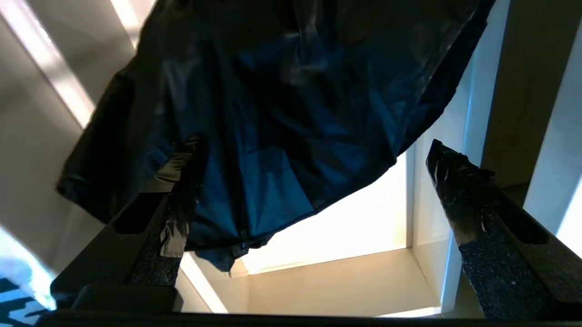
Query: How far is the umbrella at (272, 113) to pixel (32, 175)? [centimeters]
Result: Straight line: 11.2 cm.
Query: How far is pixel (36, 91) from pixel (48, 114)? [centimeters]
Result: My estimate is 1.1 cm.
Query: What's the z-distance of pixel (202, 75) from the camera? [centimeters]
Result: Maybe 13.3 cm.
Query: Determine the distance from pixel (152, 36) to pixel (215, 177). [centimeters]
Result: Straight line: 7.6 cm.
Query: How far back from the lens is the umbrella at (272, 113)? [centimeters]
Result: The umbrella at (272, 113) sits about 13.6 cm away.
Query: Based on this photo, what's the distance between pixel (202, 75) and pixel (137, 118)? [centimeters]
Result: Straight line: 4.5 cm.
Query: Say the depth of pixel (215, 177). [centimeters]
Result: Somewhere near 14.9 cm.
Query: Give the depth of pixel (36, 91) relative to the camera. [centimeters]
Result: I'd say 13.6 cm.
